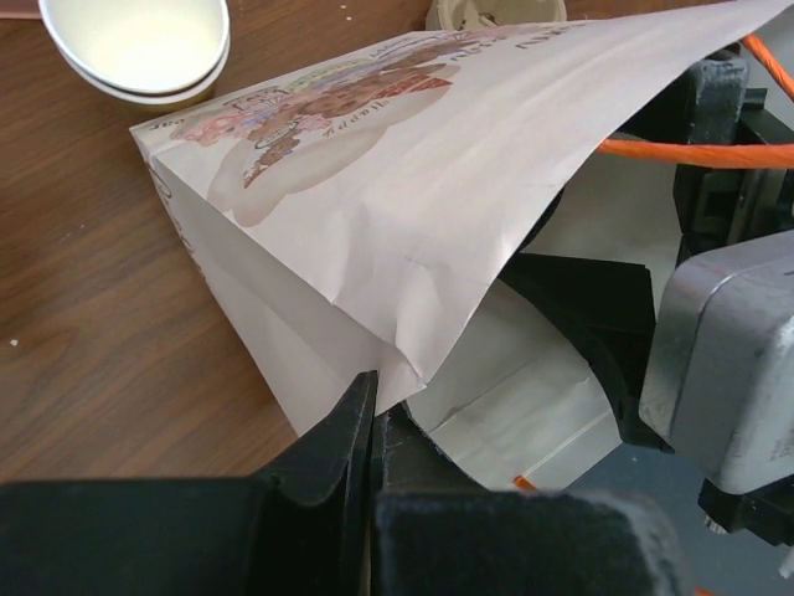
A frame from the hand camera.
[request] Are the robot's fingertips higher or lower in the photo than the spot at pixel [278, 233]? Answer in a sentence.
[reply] In the photo, the robot's fingertips appear lower than the spot at pixel [278, 233].
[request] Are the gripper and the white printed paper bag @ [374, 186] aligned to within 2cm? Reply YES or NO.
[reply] NO
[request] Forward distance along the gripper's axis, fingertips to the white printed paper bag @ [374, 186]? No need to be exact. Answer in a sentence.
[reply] Looking down the gripper's axis, the fingertips are behind the white printed paper bag @ [374, 186] by 4cm.
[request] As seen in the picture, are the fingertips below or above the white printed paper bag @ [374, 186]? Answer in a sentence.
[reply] In the picture, the fingertips are below the white printed paper bag @ [374, 186].
